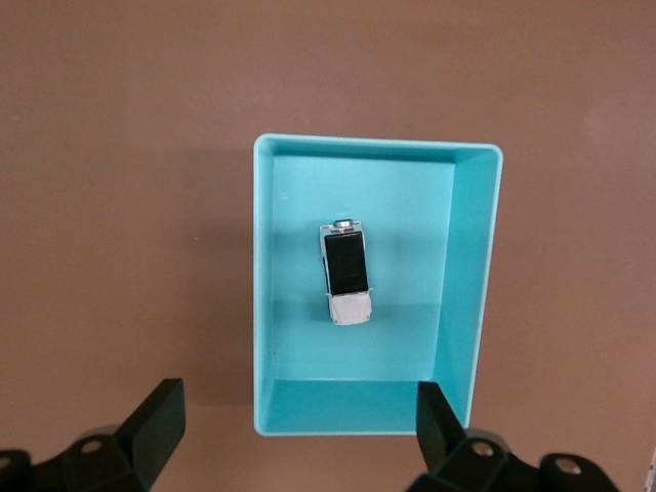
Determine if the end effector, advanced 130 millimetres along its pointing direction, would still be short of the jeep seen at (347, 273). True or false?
true
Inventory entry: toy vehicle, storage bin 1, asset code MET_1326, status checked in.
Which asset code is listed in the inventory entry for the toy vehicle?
The asset code listed is MET_1326.
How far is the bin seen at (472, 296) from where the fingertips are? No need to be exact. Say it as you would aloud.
three hundred sixteen millimetres
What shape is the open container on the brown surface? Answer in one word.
Rectangular
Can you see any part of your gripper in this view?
Yes, two black gripper fingers show at the bottom of the view.
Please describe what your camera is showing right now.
A small white toy vehicle with a black roof sits inside a light blue bin on a brown surface, with black gripper fingers at the bottom edge.
